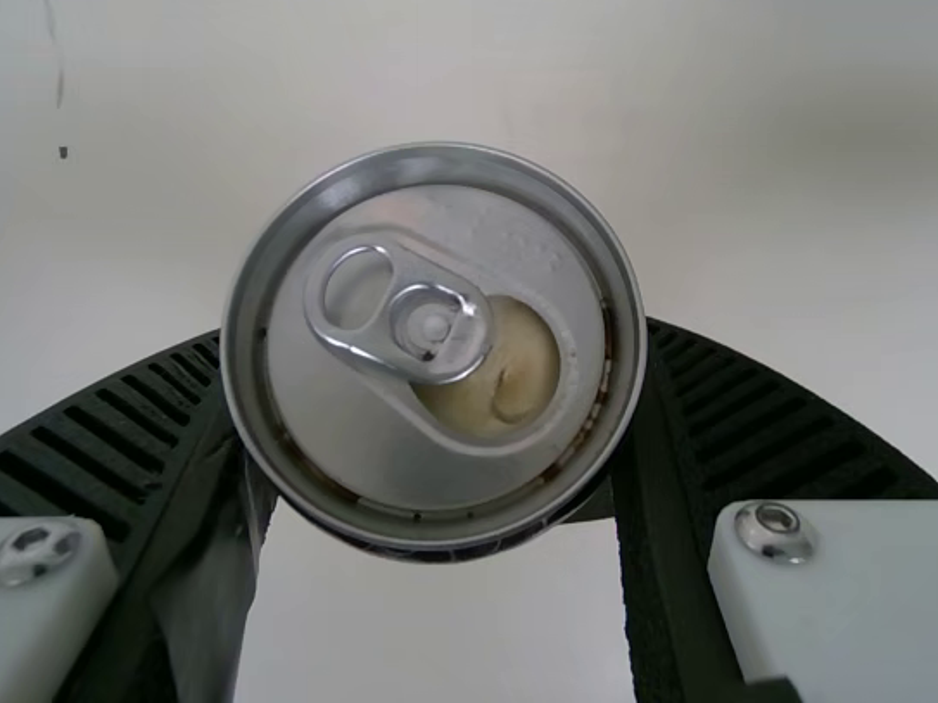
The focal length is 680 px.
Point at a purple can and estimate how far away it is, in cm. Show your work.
Position in the image: (313, 392)
Edges: (340, 536), (528, 161)
Size in pixels = sqrt((528 - 340)^2 + (536 - 161)^2) = 419 px
True size: about 6.3 cm
Depth = focal length * true size / size in pixels = 680 * 6.3 / 419 = 10.2 cm
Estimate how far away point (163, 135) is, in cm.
35.4
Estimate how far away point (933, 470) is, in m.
0.36
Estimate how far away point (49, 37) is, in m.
0.36
